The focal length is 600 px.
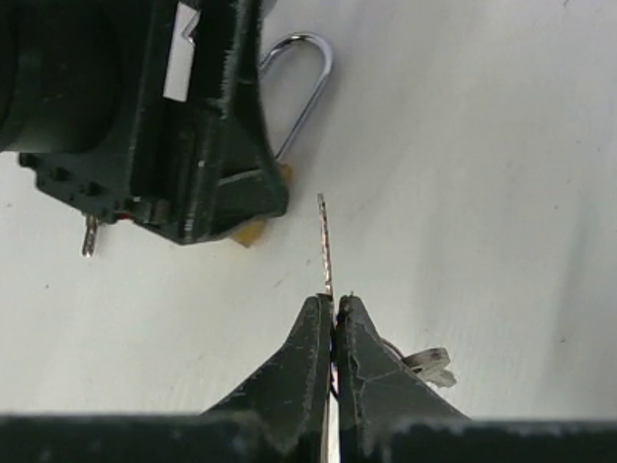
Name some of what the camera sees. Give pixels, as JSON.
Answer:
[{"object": "thin silver key", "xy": [326, 246]}]

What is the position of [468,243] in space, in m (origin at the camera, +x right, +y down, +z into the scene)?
(0.067, 0.005, 0.247)

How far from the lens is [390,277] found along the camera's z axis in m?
0.26

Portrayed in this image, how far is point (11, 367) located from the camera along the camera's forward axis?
0.36 m

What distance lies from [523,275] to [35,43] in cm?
18.7

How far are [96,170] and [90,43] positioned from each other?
0.146 feet

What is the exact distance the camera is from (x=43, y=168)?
238 mm

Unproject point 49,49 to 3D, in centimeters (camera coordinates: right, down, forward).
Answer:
(-7.6, -5.4, 18.0)

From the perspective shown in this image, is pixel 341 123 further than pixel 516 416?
Yes

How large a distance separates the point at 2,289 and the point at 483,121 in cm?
30.8

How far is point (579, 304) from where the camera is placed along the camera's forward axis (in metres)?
0.22

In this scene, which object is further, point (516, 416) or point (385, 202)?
point (385, 202)

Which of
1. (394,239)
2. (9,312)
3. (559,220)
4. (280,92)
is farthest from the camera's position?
(9,312)

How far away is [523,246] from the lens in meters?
0.23

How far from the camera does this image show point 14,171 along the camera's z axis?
1.350 ft

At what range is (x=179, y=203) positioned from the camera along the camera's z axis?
219 mm

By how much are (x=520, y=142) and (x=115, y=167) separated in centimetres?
16.1

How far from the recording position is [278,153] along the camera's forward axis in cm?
30.6
